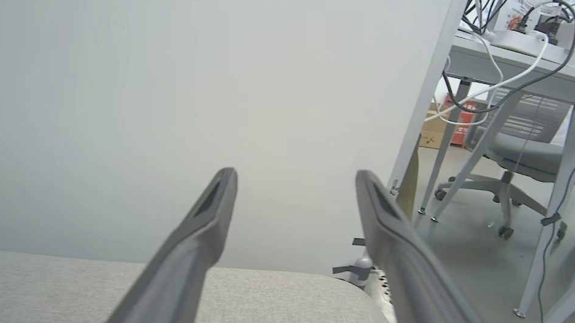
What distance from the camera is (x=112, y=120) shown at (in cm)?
53.1

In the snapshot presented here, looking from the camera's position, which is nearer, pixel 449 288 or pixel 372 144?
pixel 449 288

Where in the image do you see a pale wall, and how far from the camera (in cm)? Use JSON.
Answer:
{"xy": [142, 55], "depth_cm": 49.4}

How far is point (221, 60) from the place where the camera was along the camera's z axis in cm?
51.2

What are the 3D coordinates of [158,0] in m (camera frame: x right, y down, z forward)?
(-0.209, -0.261, 0.464)

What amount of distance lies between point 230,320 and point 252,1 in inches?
18.53

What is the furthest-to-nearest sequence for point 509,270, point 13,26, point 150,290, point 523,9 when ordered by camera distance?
point 509,270 > point 523,9 > point 13,26 > point 150,290

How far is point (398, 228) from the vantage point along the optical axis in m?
0.081

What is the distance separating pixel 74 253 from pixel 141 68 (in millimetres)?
429

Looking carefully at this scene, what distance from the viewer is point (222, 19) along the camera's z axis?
0.485m

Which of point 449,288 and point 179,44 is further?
point 179,44

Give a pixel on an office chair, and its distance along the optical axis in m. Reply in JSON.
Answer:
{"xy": [535, 152], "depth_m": 1.304}

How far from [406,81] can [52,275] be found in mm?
627

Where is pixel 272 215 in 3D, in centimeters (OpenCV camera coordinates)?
(-3.3, 11.7, 65.2)

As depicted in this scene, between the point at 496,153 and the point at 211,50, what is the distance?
1466 mm

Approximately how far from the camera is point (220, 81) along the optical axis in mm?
527

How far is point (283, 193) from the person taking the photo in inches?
24.99

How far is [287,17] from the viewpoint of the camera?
49.3 cm

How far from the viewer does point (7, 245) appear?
0.600m

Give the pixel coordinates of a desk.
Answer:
[535,67]
